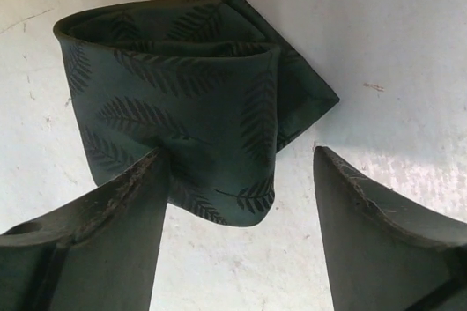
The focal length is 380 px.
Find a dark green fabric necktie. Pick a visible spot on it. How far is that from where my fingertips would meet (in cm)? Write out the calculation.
Where the fingertips would meet: pixel (243, 154), depth ~ 14.9 cm
Dark green fabric necktie: pixel (193, 84), depth ~ 12.3 cm
Ahead = object depth - fingertip depth = 12.3 - 14.9 = -2.6 cm
Right of the fingertips ~ -1.6 cm
Down from the fingertips ~ -2.6 cm
Distance = sqrt(ahead**2 + right**2 + down**2) = sqrt((-2.6)**2 + (-1.6)**2 + (-2.6)**2) = 4.0 cm
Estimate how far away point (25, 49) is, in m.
0.222
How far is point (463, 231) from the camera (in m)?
0.069
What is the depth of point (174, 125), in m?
0.133
